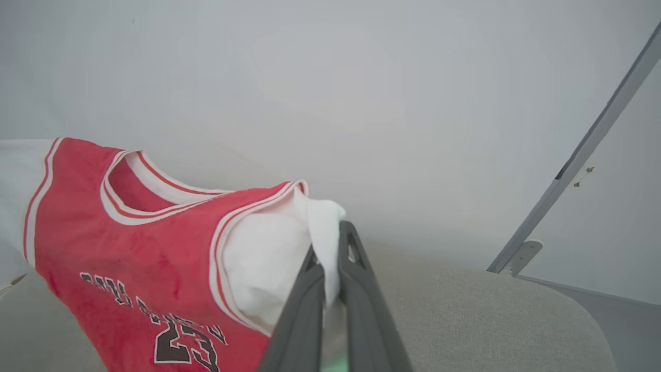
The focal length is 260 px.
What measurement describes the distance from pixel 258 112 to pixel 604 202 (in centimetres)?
70.1

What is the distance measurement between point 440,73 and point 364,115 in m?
0.132

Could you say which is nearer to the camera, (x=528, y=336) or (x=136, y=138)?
(x=528, y=336)

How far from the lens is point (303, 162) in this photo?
56.0cm

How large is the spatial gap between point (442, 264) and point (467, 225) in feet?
0.517

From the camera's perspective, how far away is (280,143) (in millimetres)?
539

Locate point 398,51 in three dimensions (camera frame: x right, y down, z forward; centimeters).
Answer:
(10.1, -19.3, 36.8)

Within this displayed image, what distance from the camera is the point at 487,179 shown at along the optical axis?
473 mm

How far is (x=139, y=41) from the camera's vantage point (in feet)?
1.498

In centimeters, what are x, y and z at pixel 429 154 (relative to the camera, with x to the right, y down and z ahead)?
(18.4, -5.7, 46.8)

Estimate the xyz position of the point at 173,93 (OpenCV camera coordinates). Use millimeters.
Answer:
(-319, -189, 519)

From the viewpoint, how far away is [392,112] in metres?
0.433

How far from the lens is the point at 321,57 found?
39.9 centimetres

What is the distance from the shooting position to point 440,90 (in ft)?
1.276

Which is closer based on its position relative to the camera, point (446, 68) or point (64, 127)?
point (446, 68)

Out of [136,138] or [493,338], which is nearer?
[493,338]

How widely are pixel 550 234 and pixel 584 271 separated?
5.76 inches

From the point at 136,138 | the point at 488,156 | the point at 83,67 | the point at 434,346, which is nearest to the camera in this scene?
the point at 434,346

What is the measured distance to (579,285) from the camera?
56.2 cm

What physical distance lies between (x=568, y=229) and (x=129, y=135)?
105.8cm

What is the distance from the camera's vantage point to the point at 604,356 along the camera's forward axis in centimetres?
34.7

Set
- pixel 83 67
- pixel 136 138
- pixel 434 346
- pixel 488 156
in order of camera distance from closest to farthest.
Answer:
pixel 434 346, pixel 488 156, pixel 83 67, pixel 136 138

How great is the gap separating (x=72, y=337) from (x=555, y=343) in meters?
0.756
